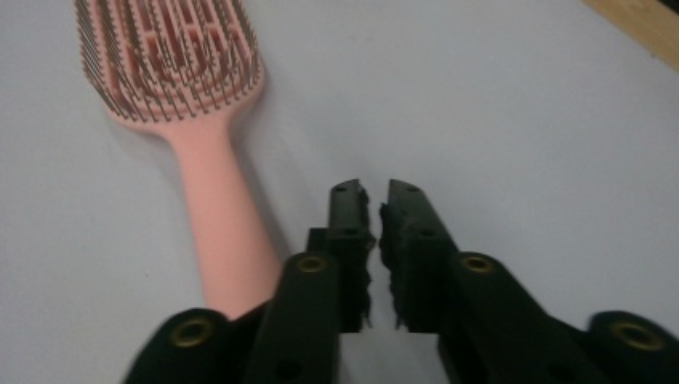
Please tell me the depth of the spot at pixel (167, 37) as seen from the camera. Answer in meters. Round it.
It's roughly 0.16 m from the lens.
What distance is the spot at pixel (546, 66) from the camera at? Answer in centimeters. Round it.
Roughly 20 cm from the viewpoint.
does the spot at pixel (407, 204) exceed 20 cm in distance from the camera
No.
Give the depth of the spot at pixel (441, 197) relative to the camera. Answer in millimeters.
Approximately 160 mm.
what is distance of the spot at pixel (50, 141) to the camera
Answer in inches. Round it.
I'd estimate 6 in.
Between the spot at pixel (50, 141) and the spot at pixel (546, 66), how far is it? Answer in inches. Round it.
~10 in
